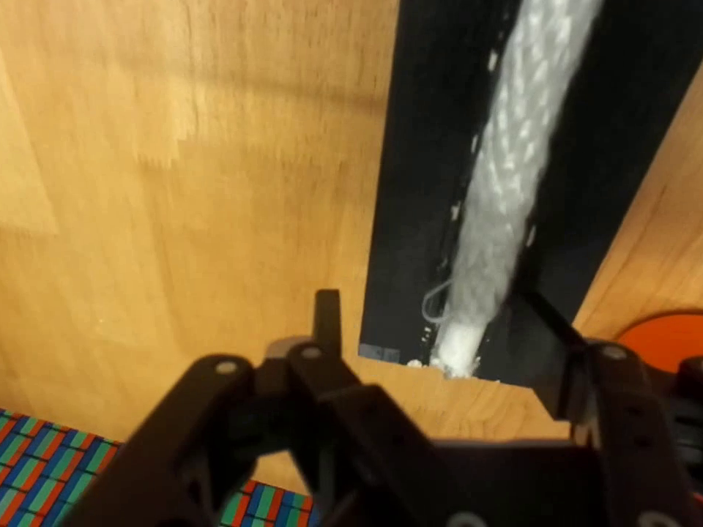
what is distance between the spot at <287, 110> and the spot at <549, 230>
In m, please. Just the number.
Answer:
0.114
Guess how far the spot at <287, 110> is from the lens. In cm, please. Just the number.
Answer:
21.4
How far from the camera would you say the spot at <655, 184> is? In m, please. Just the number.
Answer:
0.202
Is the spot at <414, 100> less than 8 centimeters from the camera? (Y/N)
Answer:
N
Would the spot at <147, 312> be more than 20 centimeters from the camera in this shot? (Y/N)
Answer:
Y
